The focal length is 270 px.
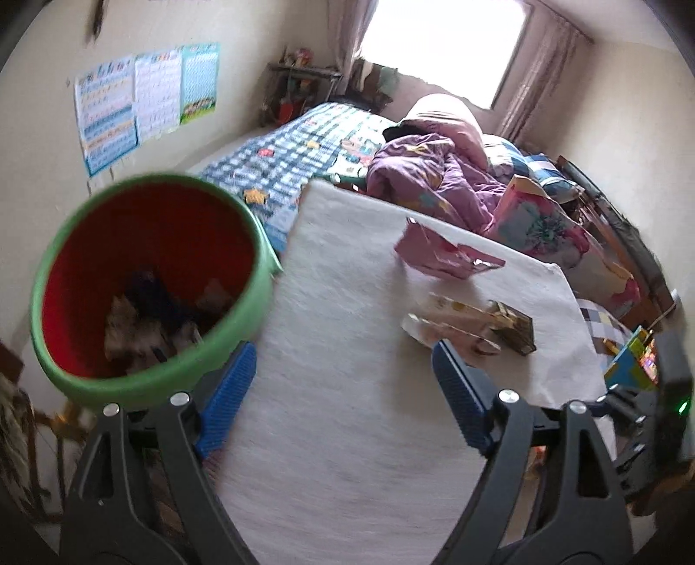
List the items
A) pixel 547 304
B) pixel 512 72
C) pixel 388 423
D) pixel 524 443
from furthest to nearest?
pixel 512 72 → pixel 547 304 → pixel 388 423 → pixel 524 443

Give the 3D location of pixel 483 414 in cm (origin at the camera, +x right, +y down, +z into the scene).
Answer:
(4.2, 4.3, 6.5)

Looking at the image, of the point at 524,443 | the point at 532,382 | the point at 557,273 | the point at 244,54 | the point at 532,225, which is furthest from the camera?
the point at 244,54

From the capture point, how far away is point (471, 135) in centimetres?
134.4

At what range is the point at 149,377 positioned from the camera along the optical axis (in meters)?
0.108

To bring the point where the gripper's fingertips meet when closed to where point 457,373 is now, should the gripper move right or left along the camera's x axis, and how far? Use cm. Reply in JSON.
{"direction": "right", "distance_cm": 4.0}

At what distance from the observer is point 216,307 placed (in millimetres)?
283

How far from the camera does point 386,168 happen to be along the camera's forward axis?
2.857 feet

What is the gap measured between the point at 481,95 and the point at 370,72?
1.153 m

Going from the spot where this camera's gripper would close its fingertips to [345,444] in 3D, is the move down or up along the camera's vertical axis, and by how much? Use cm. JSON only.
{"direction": "down", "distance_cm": 9.0}

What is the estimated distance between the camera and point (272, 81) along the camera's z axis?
2.165 meters

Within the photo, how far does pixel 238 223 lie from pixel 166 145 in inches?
68.63

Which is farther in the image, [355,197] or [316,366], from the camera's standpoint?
[355,197]

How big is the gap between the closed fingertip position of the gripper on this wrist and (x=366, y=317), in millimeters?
118

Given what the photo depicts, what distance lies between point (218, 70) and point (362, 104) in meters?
1.453

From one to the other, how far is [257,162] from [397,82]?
209.9 centimetres

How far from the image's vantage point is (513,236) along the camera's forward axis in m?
0.779

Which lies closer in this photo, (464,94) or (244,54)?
(244,54)

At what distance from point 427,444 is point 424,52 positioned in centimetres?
295.8

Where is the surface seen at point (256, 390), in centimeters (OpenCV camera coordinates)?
(-6.5, 8.7, 17.5)

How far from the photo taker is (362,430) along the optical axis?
0.575 feet

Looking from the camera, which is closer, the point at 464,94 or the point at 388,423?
the point at 388,423

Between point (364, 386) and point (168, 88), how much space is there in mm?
1861

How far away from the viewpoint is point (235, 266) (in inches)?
10.02

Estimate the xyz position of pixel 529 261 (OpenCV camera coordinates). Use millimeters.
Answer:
(341, -21, 413)

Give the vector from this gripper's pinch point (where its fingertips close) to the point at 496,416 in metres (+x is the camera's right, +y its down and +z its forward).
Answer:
(0.047, 0.010, -0.066)

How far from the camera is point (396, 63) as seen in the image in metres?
2.052
